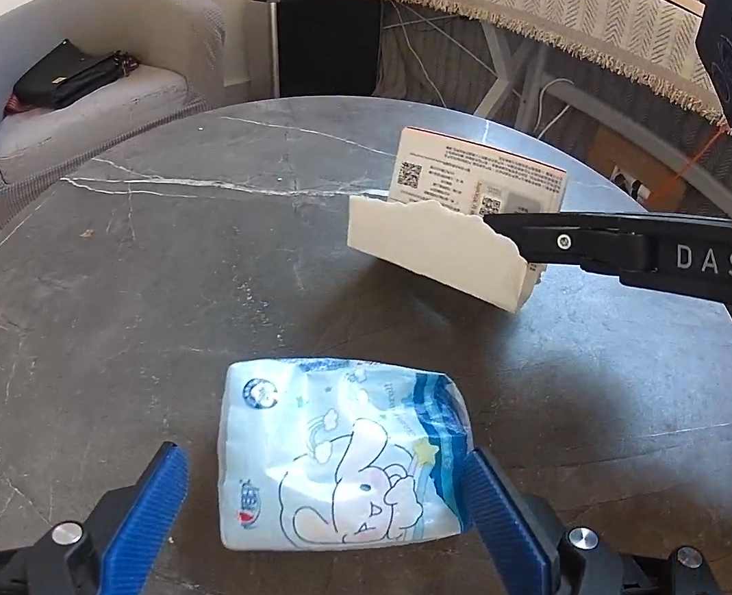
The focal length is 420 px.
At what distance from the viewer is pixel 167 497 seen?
9.0 cm

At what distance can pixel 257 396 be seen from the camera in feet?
0.372

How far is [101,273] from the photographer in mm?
178

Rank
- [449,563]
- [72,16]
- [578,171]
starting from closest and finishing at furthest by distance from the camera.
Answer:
[449,563] < [578,171] < [72,16]

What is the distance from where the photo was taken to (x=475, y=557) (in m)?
0.111

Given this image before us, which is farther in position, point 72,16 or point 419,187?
point 72,16

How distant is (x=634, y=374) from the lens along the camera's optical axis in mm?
166

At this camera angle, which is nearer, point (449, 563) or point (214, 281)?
point (449, 563)

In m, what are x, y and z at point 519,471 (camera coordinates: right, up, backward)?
(0.056, -0.060, -0.133)

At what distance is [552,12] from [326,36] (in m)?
0.953

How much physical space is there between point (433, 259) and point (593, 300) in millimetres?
99

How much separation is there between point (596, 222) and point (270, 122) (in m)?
0.255

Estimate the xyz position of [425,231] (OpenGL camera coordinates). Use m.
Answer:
(0.023, 0.026, -0.162)

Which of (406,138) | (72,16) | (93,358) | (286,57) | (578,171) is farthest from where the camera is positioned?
(286,57)

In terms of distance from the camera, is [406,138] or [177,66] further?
[177,66]

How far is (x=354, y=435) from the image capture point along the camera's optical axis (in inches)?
4.29

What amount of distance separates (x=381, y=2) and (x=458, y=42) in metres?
0.366

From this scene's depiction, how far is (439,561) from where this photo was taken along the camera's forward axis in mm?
110

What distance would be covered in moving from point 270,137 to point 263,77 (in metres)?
1.344

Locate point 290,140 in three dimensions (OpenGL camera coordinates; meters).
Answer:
(-0.050, 0.110, -0.276)

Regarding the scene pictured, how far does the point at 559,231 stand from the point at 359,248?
8.5cm

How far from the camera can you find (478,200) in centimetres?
16.4

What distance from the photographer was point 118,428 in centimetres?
12.7
